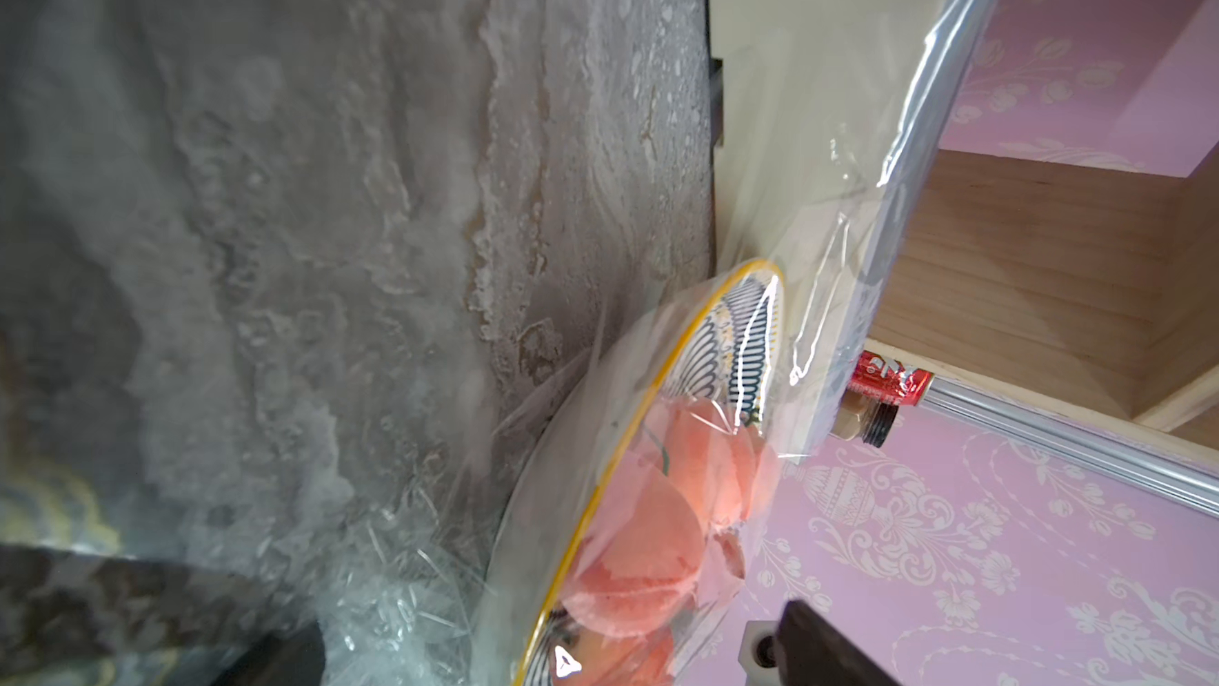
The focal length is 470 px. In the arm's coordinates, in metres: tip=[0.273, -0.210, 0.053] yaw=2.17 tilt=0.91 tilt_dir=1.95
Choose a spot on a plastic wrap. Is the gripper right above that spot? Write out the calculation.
Plastic wrap: pixel (397, 600)
Going straight down, the gripper lands at: (427, 518)
Error right in the image ≈ -0.013 m
Error up in the image ≈ -0.016 m
Image right, in the arm's axes = (cos(yaw), sin(yaw)) = (cos(2.17), sin(2.17)) = (-0.564, 0.826)
Image up, in the arm's axes = (-sin(yaw), cos(yaw)) = (-0.826, -0.564)
Move = error right · image right + error up · image up = -0.013 · (-0.564, 0.826) + (-0.016) · (-0.826, -0.564) = (0.021, -0.002) m
New position = tip + move = (0.273, -0.210) + (0.021, -0.002) = (0.294, -0.212) m
Distance to move = √(0.021² + (-0.002)²) = 0.021 m
Lined up (within 0.02 m)? 0.021 ≥ 0.02, so no
